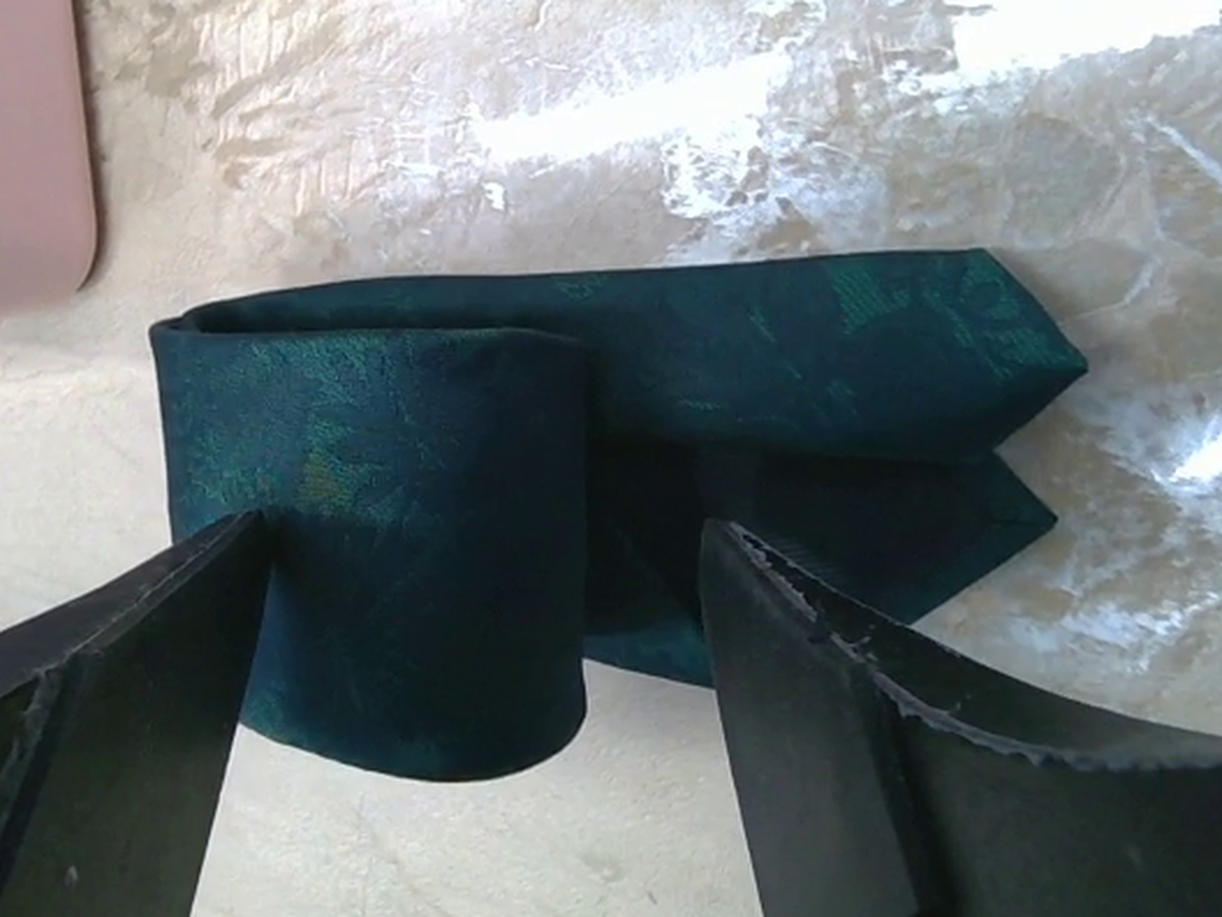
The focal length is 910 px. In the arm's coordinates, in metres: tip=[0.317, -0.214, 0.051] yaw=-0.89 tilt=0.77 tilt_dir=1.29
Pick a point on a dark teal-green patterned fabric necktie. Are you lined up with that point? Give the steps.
Dark teal-green patterned fabric necktie: pixel (487, 464)
Where the gripper would land if lowered vertically: (481, 540)
Offset right in the picture ≈ 0.005 m
Offset up in the picture ≈ 0.015 m
Picture right, in the arm's axes = (cos(yaw), sin(yaw)) = (cos(-0.89), sin(-0.89)) = (0.629, -0.777)
Picture up, in the arm's axes = (-sin(yaw), cos(yaw)) = (0.777, 0.629)
Move = offset right × picture right + offset up × picture up = 0.005 × (0.629, -0.777) + 0.015 × (0.777, 0.629) = (0.015, 0.006) m
New position = tip + move = (0.317, -0.214) + (0.015, 0.006) = (0.332, -0.208) m
Distance to move = √(0.015² + 0.006²) = 0.016 m
Lined up (within 0.02 m)? 0.016 < 0.02, so yes
